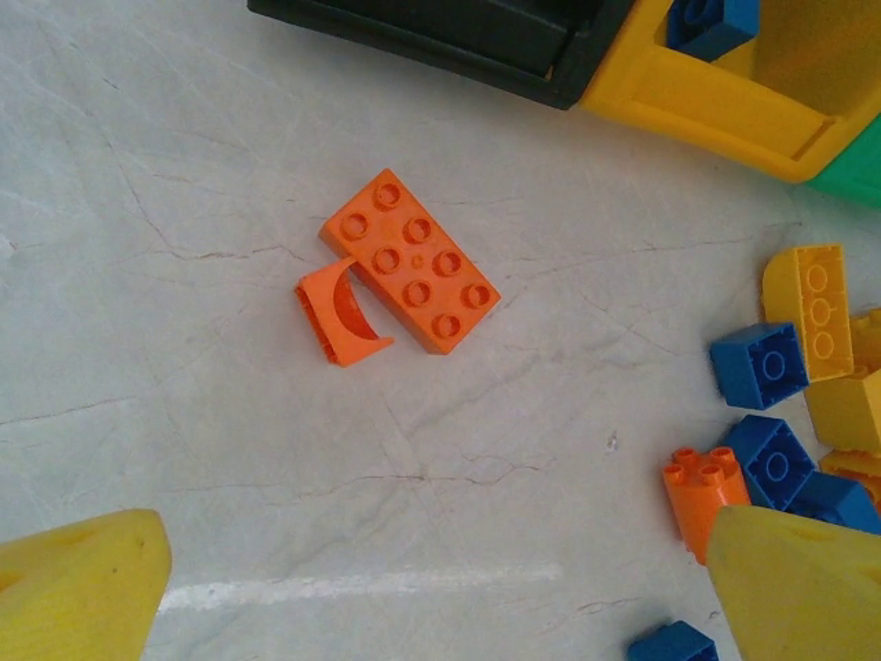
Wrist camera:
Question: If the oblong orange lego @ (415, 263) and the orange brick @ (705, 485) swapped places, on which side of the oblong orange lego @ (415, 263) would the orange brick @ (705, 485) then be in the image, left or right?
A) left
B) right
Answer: A

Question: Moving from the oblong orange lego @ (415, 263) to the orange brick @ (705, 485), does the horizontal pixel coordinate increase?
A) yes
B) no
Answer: A

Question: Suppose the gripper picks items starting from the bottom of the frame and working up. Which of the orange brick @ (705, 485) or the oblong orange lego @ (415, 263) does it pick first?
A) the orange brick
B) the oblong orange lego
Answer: A

